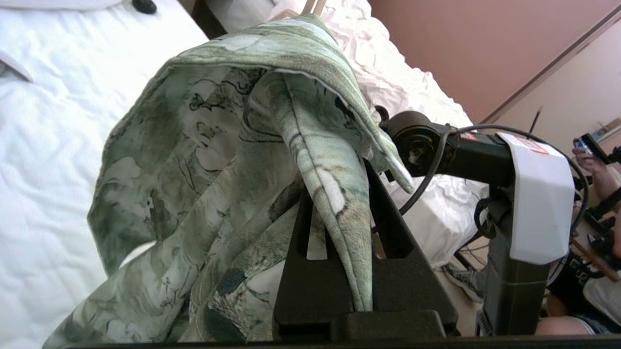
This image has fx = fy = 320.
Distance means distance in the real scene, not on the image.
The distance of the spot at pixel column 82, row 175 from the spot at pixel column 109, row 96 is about 0.22 m.
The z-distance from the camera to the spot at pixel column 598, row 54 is 2.62 m.
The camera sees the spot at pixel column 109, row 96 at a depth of 0.67 m.
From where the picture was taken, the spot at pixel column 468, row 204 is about 1.22 m away.
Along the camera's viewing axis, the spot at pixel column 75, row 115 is 0.60 m out.
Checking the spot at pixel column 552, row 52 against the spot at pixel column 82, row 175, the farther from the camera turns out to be the spot at pixel column 552, row 52.
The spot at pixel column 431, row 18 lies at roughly 2.77 m from the camera.
